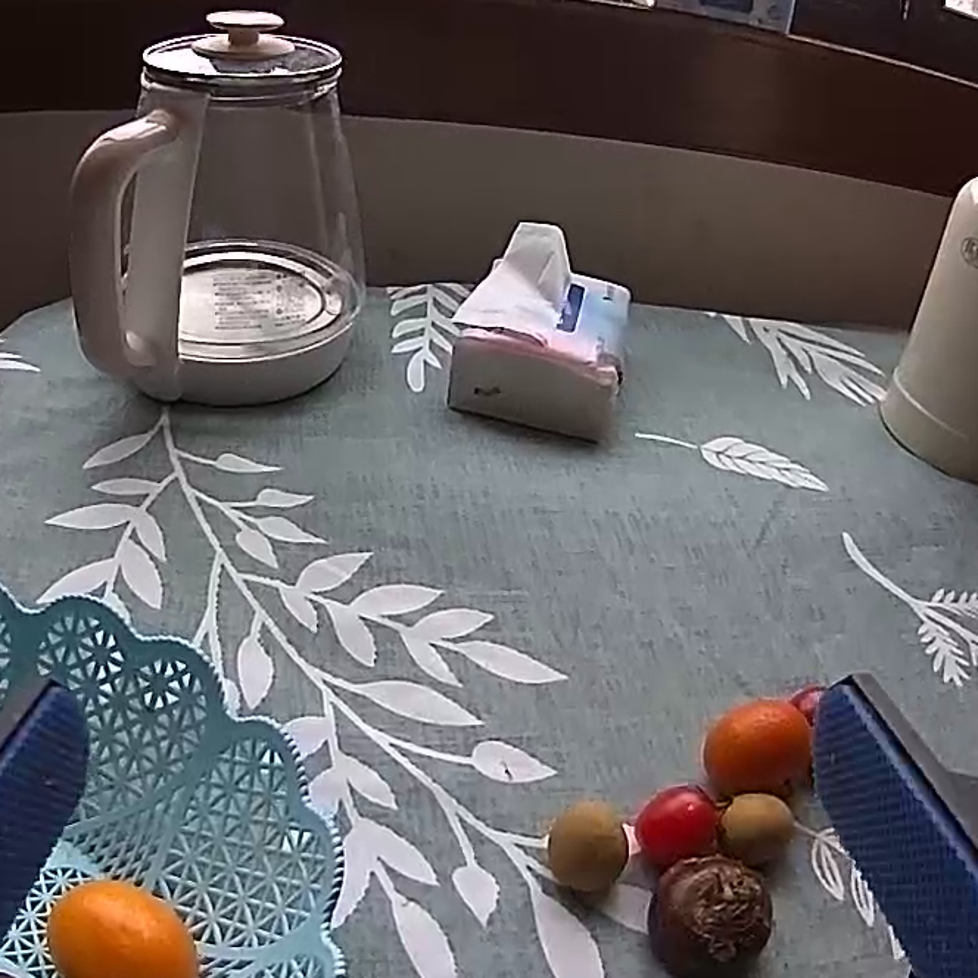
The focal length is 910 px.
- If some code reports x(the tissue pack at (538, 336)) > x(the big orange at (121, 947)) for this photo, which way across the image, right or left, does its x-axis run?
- right
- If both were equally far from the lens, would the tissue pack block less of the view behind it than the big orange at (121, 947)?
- no
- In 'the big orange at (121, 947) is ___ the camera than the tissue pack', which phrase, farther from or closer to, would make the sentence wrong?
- farther from
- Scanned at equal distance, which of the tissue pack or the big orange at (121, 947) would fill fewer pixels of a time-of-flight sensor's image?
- the big orange
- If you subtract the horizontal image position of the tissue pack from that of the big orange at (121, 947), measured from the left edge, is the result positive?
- no
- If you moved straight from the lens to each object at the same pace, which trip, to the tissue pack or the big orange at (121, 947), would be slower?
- the tissue pack
